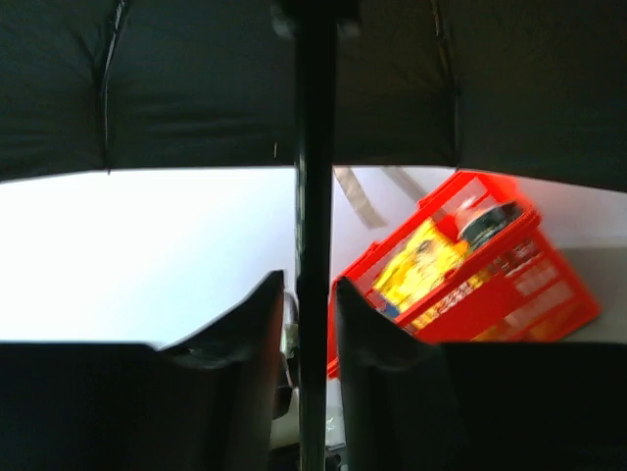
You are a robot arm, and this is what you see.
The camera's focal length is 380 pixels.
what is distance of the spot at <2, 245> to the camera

761mm.

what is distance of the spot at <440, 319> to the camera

608mm.

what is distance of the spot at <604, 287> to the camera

626mm.

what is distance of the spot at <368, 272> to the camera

910mm.

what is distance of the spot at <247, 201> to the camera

883mm.

